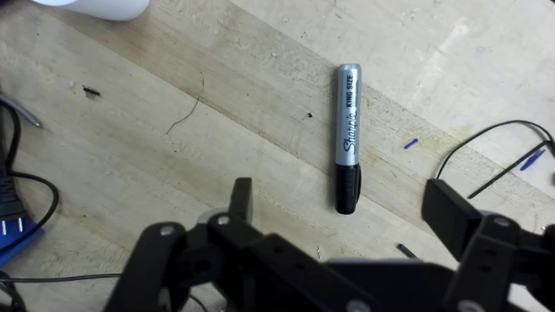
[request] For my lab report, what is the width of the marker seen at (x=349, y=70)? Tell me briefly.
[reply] A gripper closing on the marker seen at (x=349, y=70) needs an opening of about 2.0 cm.
